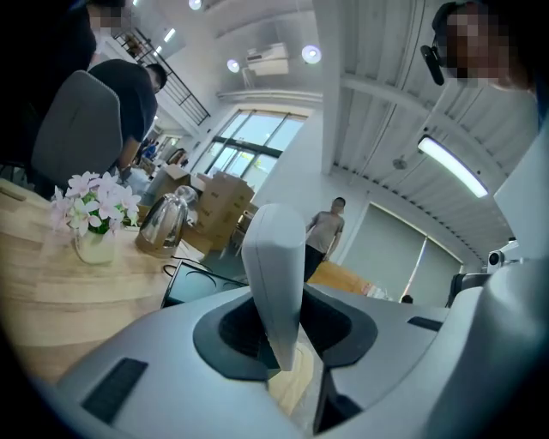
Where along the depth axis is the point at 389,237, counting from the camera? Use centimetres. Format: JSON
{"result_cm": 224.9}
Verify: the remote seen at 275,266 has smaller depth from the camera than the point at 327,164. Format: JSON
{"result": true}
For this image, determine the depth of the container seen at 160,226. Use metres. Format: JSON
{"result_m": 0.306}
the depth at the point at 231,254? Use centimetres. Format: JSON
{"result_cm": 195.7}
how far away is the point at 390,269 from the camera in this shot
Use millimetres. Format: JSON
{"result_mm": 2127}
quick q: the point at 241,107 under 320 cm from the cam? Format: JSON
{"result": false}
